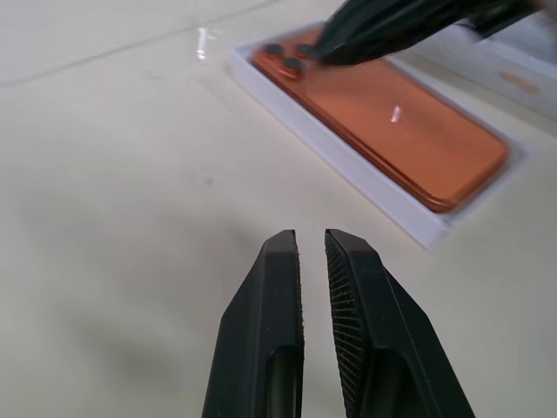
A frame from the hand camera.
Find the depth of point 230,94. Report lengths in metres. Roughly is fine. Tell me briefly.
Judging by eye, point 230,94 is 0.25 m from the camera.
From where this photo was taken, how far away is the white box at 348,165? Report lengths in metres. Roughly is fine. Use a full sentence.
The distance between the camera and the white box at 348,165 comes out to 0.21 m.
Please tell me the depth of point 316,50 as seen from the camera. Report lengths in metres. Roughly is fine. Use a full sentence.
In this image, the depth of point 316,50 is roughly 0.16 m.
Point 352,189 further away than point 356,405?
Yes
